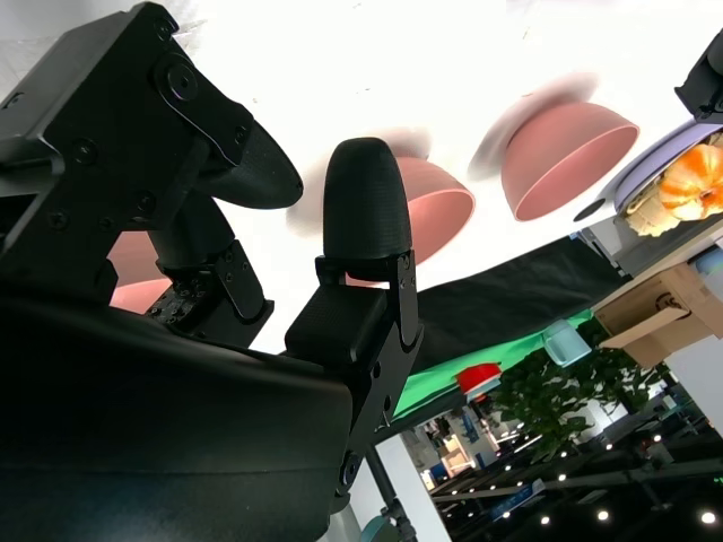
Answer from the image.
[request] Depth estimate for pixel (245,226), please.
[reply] 33.5 cm
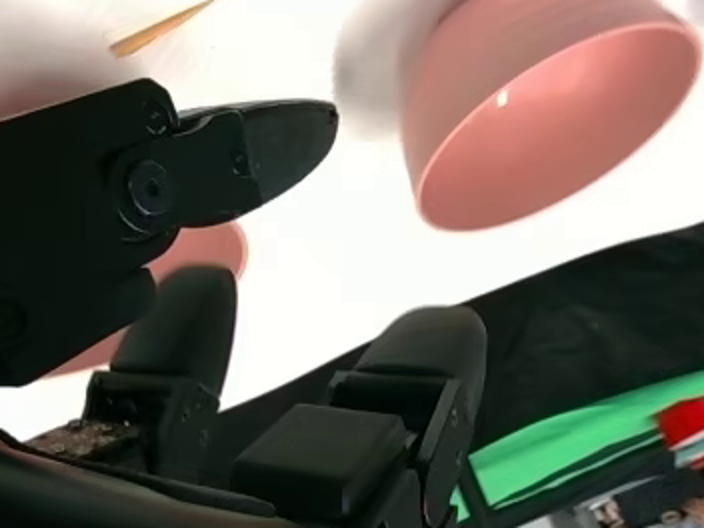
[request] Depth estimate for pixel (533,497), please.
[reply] 106.0 cm
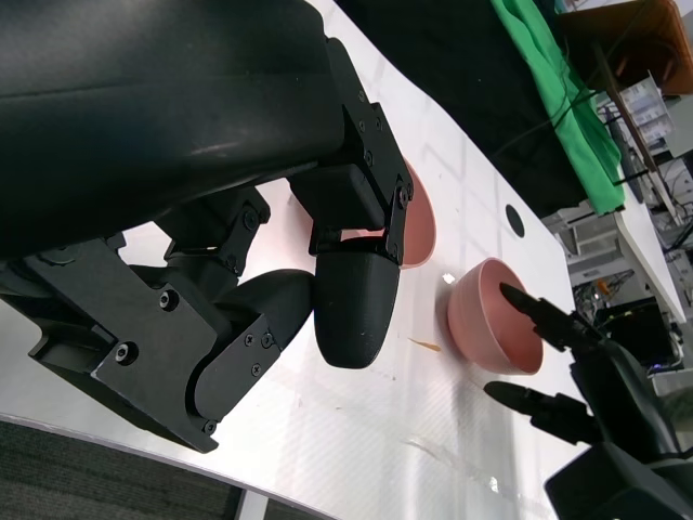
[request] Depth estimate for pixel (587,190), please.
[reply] 101.7 cm
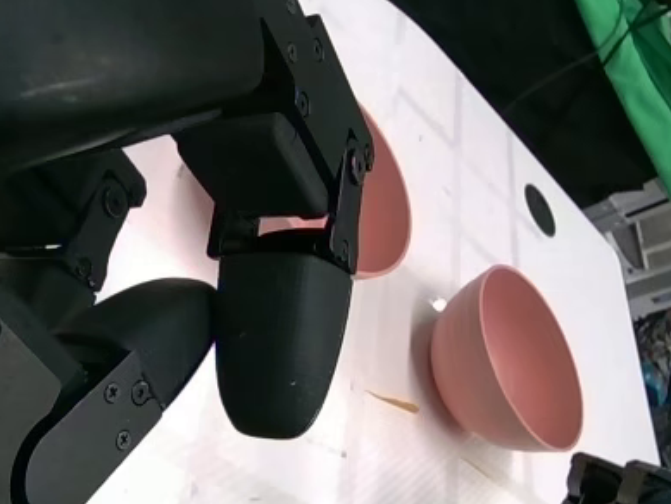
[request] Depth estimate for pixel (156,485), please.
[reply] 26.1 cm
